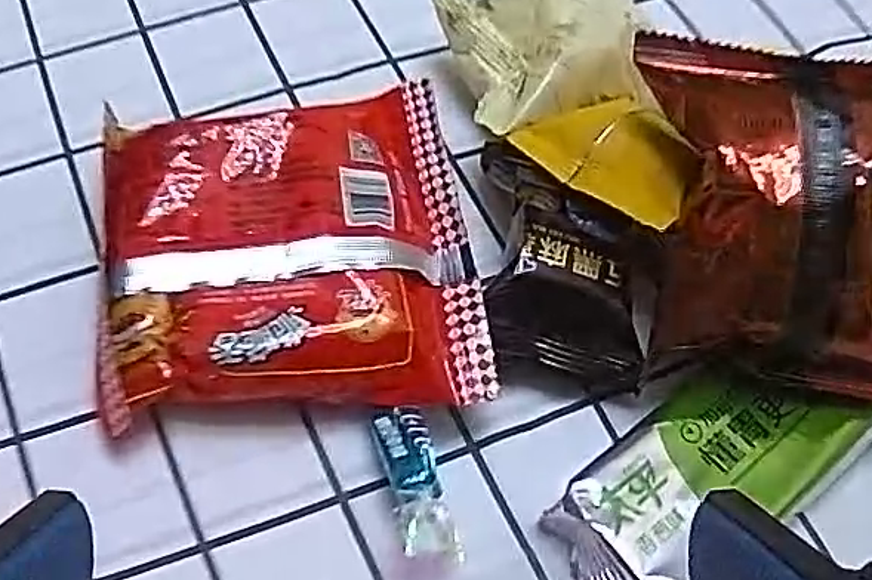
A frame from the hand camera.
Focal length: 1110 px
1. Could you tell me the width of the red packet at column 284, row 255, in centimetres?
9.7
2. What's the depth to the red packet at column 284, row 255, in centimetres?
28.8
